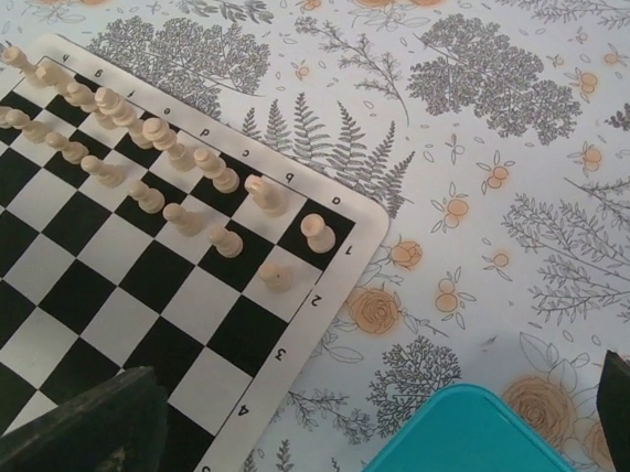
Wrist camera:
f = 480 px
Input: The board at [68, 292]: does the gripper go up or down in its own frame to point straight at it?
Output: down
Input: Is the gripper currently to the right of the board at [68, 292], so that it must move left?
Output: yes
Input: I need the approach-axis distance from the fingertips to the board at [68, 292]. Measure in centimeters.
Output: 17.8
